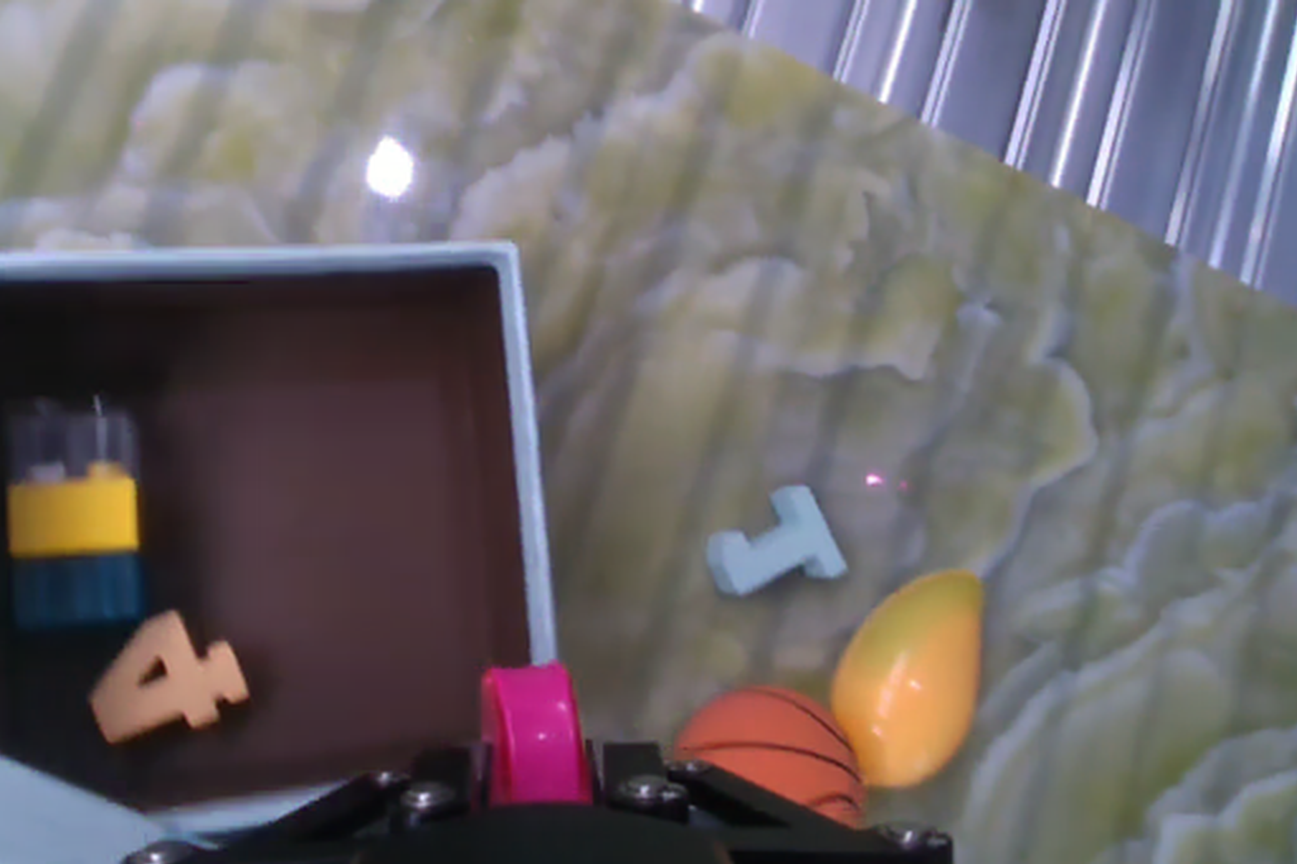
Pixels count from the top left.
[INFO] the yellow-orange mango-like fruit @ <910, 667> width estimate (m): 0.049
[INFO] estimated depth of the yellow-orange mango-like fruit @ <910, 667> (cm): 38.0
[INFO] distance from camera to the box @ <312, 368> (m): 0.365
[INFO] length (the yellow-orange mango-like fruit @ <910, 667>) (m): 0.069
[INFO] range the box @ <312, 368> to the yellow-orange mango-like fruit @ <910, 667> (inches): 8.6
